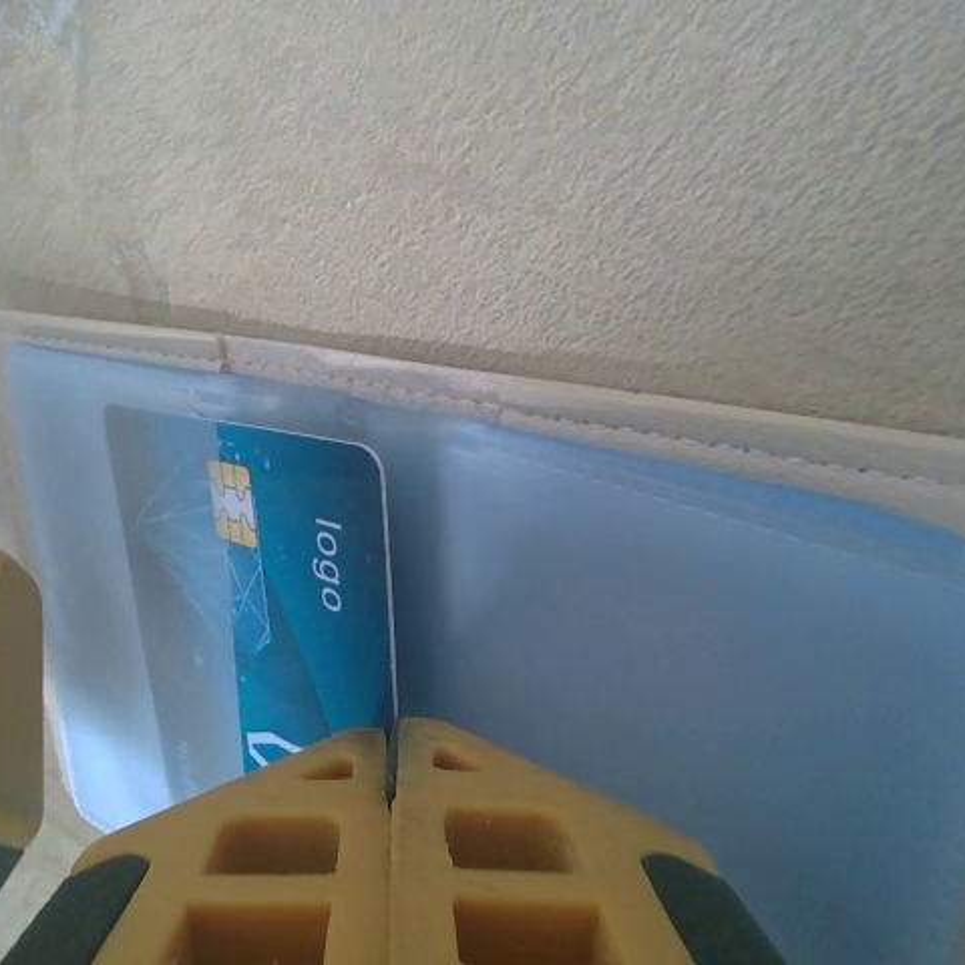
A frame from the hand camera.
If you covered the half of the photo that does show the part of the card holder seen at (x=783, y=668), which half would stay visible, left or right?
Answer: left
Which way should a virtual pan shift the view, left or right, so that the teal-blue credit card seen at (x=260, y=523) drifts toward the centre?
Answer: left
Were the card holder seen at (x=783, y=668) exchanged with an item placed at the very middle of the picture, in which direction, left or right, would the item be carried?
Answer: right
